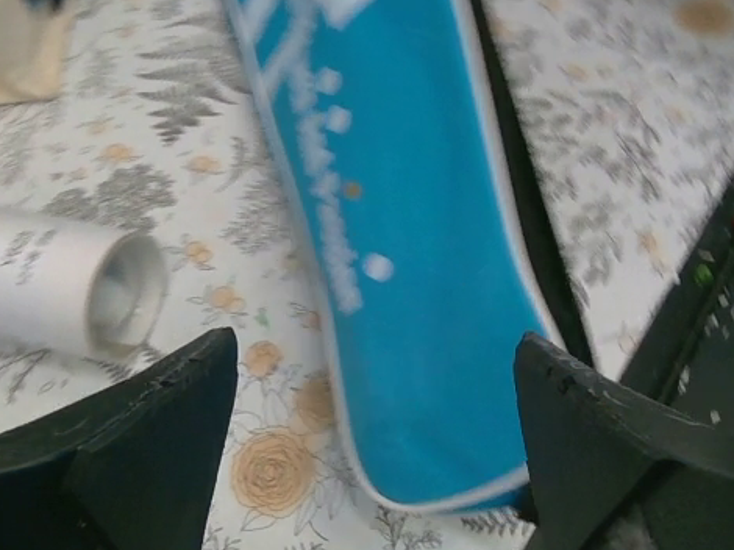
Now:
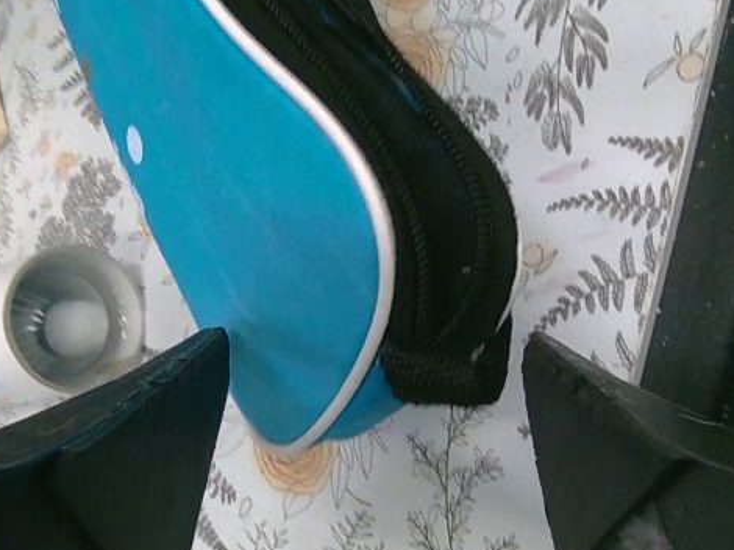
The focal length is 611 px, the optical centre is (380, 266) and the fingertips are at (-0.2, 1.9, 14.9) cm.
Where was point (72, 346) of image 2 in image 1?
[101, 316]
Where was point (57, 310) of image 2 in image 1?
[105, 282]
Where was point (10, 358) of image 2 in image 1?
[77, 307]
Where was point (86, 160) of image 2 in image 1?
[144, 164]
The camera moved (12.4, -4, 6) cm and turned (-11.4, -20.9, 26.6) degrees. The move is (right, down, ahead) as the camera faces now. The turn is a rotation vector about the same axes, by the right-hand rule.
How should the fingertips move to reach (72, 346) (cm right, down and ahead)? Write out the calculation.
Match in image 1: (101, 316)
Lens distortion: small
With the camera's turn undone = (101, 316) rotated by (11.4, 20.9, -26.6) degrees = (355, 258)
Disparity in x = 355 - 72 = 283 px
Pixels from centre = 355 - 380 = -25 px
Depth = (focal length * move right - pixels from centre * move ahead) / disparity = (611 * 12.4 - (-25) * 6) / 283 = (7576.4 - (-150)) / 283 = 7726.4 / 283 = 27.3 cm
Right of the camera = (x - centre x) * depth / focal length = (72 - 380) * 27.3 / 611 = -13.8 cm
Down from the camera = (y - centre y) * depth / focal length = (346 - 266) * 27.3 / 611 = 3.6 cm
Offset = (right, down, depth) - fingertips = (-13.8, 3.6, 27.3) - (-0.2, 1.9, 14.9) = (-13.6, 1.7, 12.4) cm
Between the fingers? no
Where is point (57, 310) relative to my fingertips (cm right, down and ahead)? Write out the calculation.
Match in image 1: (105, 282)
Lens distortion: small
With the camera's turn undone = (105, 282) rotated by (11.4, 20.9, -26.6) degrees = (344, 229)
Disparity in x = 344 - 57 = 287 px
Pixels from centre = 344 - 380 = -36 px
Depth = (focal length * move right - pixels from centre * move ahead) / disparity = (611 * 12.4 - (-36) * 6) / 287 = (7576.4 - (-216)) / 287 = 7792.4 / 287 = 27.2 cm
Right of the camera = (x - centre x) * depth / focal length = (57 - 380) * 27.2 / 611 = -14.4 cm
Down from the camera = (y - centre y) * depth / focal length = (310 - 266) * 27.2 / 611 = 2.0 cm
Offset = (right, down, depth) - fingertips = (-14.4, 2.0, 27.2) - (-0.2, 1.9, 14.9) = (-14.2, 0.1, 12.3) cm
Between the fingers? no
